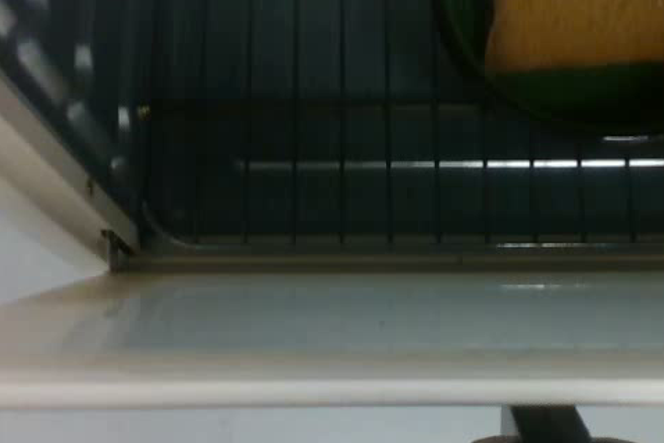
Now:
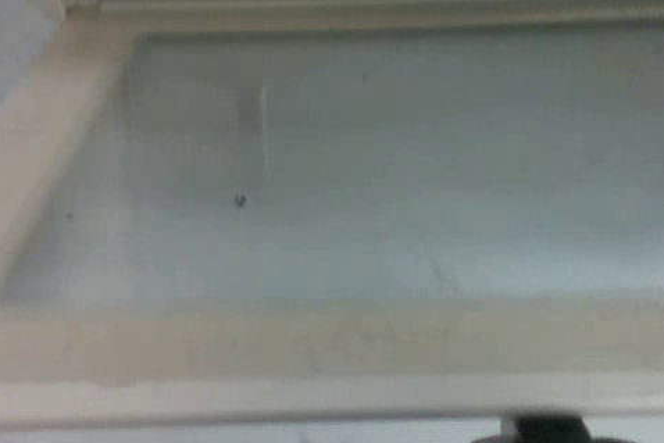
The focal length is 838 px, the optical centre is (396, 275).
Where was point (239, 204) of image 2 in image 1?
out of view
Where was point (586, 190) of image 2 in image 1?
out of view
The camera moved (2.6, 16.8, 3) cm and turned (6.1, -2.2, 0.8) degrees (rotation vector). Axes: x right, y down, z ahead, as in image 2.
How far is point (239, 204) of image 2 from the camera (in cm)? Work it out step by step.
In image 1: out of view, so can't triangulate
Estimated depth: about 37.4 cm
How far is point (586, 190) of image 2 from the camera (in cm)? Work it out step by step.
In image 1: out of view, so can't triangulate
Estimated depth: about 37.0 cm
